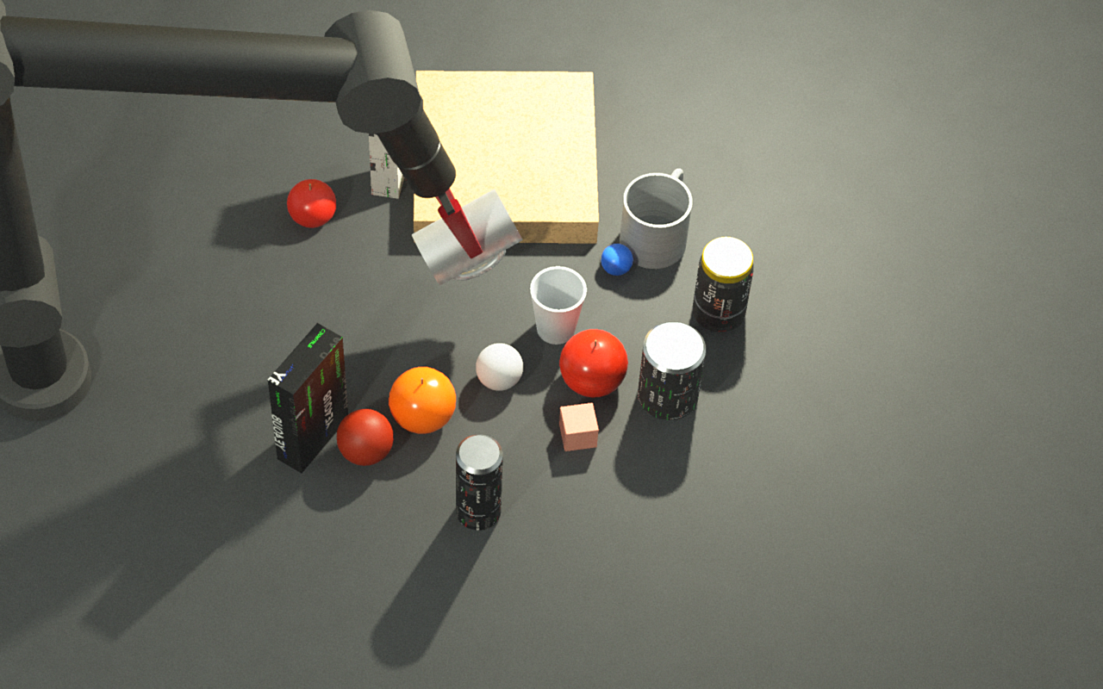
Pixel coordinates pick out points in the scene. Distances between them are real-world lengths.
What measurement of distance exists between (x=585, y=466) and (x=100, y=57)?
30.72 inches

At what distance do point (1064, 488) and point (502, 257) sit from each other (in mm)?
726

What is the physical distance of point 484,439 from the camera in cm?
260.5

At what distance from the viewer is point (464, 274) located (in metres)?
2.793

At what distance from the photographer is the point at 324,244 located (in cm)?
291.9

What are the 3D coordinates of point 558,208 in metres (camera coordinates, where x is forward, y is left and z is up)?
(2.906, -0.009, 0.171)

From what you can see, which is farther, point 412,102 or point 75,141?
point 75,141

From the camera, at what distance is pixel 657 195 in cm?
292.4

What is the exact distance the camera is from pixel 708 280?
109.63 inches

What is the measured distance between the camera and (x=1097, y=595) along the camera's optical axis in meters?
2.671

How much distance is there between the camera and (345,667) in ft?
8.489

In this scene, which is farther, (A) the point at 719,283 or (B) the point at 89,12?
(B) the point at 89,12

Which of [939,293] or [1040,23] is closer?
[939,293]

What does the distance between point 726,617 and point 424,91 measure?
0.825m

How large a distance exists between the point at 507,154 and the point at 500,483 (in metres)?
0.514

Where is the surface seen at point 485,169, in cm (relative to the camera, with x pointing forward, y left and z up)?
(293.8, 8.4, 22.3)

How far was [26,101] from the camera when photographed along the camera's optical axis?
303.5 cm
